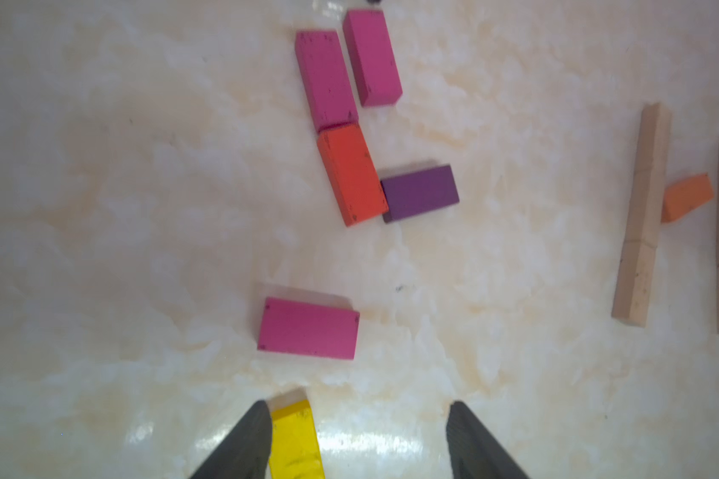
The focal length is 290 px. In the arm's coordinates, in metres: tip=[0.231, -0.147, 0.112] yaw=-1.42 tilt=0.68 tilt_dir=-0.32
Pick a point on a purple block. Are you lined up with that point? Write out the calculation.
Purple block: at (420, 192)
Spot straight below the gripper: (310, 359)
Offset right in the picture ≈ 0.077 m
Offset up in the picture ≈ 0.106 m
Picture right, in the arm's axes = (cos(yaw), sin(yaw)) = (cos(-1.42), sin(-1.42)) = (0.150, -0.989)
Picture up, in the arm's axes = (-sin(yaw), cos(yaw)) = (0.989, 0.150)
Move = offset right × picture right + offset up × picture up = 0.077 × (0.150, -0.989) + 0.106 × (0.989, 0.150) = (0.116, -0.060) m
New position = tip + move = (0.231, -0.147) + (0.116, -0.060) = (0.347, -0.207) m
Length of the move = √(0.116² + (-0.060)²) = 0.131 m
Lined up (within 0.02 m)? 0.131 ≥ 0.02, so no
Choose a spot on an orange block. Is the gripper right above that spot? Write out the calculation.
Orange block: at (340, 142)
Spot straight below the gripper: (310, 359)
Offset right in the picture ≈ 0.016 m
Offset up in the picture ≈ 0.132 m
Picture right, in the arm's axes = (cos(yaw), sin(yaw)) = (cos(-1.42), sin(-1.42)) = (0.150, -0.989)
Picture up, in the arm's axes = (-sin(yaw), cos(yaw)) = (0.989, 0.150)
Move = offset right × picture right + offset up × picture up = 0.016 × (0.150, -0.989) + 0.132 × (0.989, 0.150) = (0.133, 0.004) m
New position = tip + move = (0.231, -0.147) + (0.133, 0.004) = (0.364, -0.143) m
Length of the move = √(0.133² + 0.004²) = 0.133 m
Lined up (within 0.02 m)? 0.133 ≥ 0.02, so no
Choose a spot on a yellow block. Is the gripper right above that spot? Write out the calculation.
Yellow block: at (295, 462)
Spot straight below the gripper: (310, 359)
Offset right in the picture ≈ -0.007 m
Offset up in the picture ≈ -0.056 m
Picture right, in the arm's axes = (cos(yaw), sin(yaw)) = (cos(-1.42), sin(-1.42)) = (0.150, -0.989)
Picture up, in the arm's axes = (-sin(yaw), cos(yaw)) = (0.989, 0.150)
Move = offset right × picture right + offset up × picture up = -0.007 × (0.150, -0.989) + (-0.056) × (0.989, 0.150) = (-0.056, -0.001) m
New position = tip + move = (0.231, -0.147) + (-0.056, -0.001) = (0.175, -0.148) m
Length of the move = √((-0.056)² + (-0.001)²) = 0.056 m
Lined up (within 0.02 m)? 0.056 ≥ 0.02, so no
